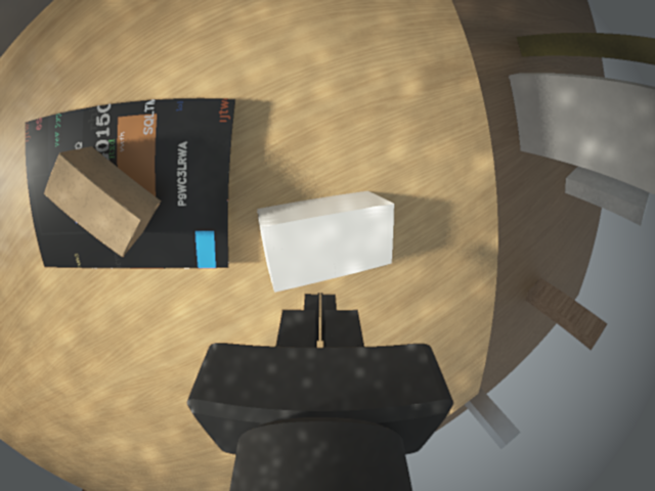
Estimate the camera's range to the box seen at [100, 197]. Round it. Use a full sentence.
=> Relative to the camera, the box seen at [100, 197] sits at a depth of 5 inches.
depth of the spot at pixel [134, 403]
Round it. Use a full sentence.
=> The depth of the spot at pixel [134, 403] is 10 inches.
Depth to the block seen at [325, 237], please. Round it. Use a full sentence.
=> By my estimate, the block seen at [325, 237] is 8 inches from the camera.
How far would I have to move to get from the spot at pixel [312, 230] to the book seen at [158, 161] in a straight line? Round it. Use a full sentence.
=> The book seen at [158, 161] lies at a distance from the spot at pixel [312, 230] of about 5 inches.
